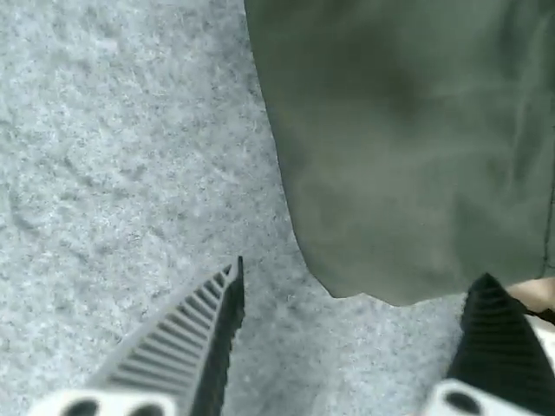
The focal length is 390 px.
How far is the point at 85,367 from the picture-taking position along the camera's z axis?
0.238 metres

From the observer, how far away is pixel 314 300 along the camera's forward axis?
22.4 cm

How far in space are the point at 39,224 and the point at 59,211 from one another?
0.015 meters

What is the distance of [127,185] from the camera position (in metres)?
0.200

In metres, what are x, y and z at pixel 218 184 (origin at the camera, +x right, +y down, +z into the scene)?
(-0.025, -0.011, 0.198)

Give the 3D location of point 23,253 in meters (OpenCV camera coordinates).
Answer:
(-0.136, 0.027, 0.219)

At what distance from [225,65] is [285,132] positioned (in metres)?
0.040

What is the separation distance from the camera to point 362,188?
18.6 centimetres

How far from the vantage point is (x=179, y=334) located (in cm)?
9.3

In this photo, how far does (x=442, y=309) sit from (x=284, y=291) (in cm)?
9.0

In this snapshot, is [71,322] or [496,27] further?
[71,322]

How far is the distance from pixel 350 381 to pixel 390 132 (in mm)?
150

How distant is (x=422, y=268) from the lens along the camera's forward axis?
7.95 inches

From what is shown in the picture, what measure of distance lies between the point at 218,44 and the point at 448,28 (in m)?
0.094

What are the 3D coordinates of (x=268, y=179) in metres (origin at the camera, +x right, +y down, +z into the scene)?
(0.000, -0.013, 0.196)

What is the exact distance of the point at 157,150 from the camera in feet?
0.630

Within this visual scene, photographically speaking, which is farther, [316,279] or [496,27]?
[316,279]

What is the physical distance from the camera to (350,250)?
0.666 ft

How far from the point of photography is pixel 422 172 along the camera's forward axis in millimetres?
182

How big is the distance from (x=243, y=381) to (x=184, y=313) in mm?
161

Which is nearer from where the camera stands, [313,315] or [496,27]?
[496,27]
